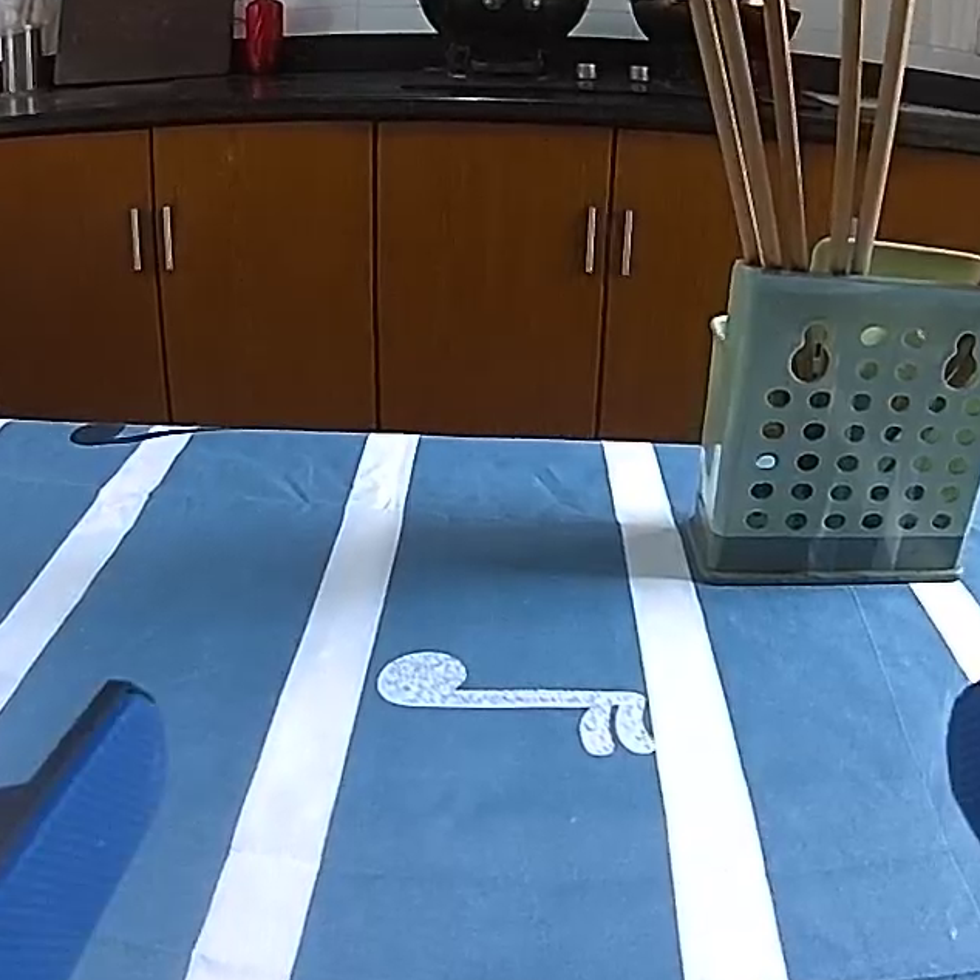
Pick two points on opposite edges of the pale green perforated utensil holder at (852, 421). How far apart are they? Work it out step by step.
True span: about 15.6 cm
Edges: (843, 582), (882, 244)
Apparent span = sqrt((882 - 843)^2 + (582 - 244)^2) = 340 px
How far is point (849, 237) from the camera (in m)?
0.348
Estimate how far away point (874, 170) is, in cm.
32.2
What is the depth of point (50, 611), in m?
0.355
